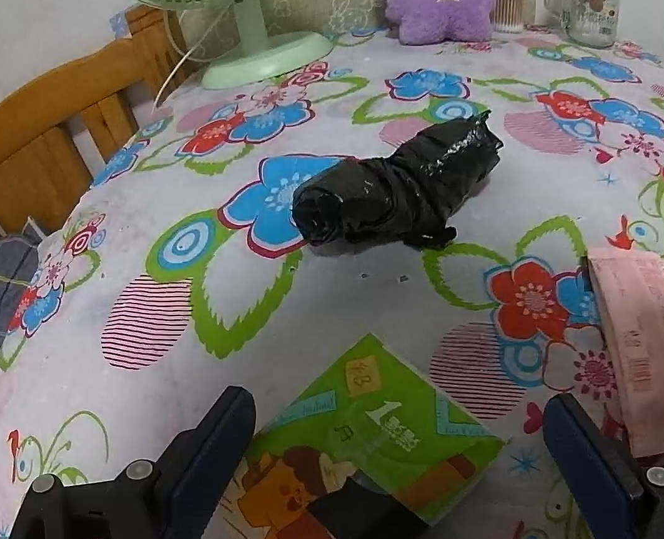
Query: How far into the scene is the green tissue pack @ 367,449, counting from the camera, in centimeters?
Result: 9.0 centimeters, roughly.
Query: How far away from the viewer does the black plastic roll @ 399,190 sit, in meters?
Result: 0.150 meters.
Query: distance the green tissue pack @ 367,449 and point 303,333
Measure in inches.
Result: ~2.6 inches
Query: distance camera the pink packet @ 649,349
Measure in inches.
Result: Estimated at 3.8 inches.
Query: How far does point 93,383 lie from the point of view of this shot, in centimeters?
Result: Its depth is about 15.5 centimeters.
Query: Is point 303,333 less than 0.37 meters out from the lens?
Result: yes
